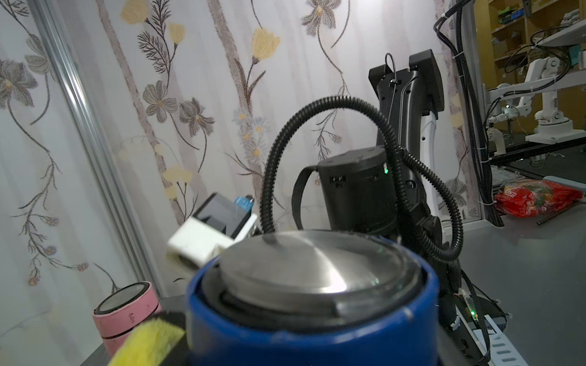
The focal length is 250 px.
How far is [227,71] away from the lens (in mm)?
707

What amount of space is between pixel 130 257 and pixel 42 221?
0.240 meters

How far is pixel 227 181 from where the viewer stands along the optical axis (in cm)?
78.1

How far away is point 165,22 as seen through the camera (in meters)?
0.696

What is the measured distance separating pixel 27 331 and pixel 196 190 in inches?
16.54

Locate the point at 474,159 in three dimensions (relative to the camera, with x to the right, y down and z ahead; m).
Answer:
(0.509, -0.061, 0.658)

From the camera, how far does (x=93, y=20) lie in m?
0.718

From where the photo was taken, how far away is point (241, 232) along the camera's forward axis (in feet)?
0.586

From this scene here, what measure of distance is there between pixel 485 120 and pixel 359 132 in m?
0.318

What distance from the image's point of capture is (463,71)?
1.982 ft

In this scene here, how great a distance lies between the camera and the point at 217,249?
0.532ft

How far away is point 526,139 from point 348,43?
4.063 ft

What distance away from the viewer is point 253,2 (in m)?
0.659

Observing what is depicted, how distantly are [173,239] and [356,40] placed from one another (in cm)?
67.4

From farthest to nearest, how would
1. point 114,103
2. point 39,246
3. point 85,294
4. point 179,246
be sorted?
point 114,103
point 85,294
point 39,246
point 179,246

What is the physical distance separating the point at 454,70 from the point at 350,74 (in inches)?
11.09

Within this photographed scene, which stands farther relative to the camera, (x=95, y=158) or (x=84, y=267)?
(x=95, y=158)

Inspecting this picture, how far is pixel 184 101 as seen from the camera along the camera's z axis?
0.740 meters

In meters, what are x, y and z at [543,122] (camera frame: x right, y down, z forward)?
(1.234, -0.276, 1.112)

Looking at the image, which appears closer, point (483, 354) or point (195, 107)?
point (483, 354)

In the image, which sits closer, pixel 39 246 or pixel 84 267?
pixel 39 246

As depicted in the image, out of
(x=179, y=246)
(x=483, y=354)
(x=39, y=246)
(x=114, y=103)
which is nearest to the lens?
(x=179, y=246)

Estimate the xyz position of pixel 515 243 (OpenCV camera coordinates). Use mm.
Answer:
(537, 136, 565)
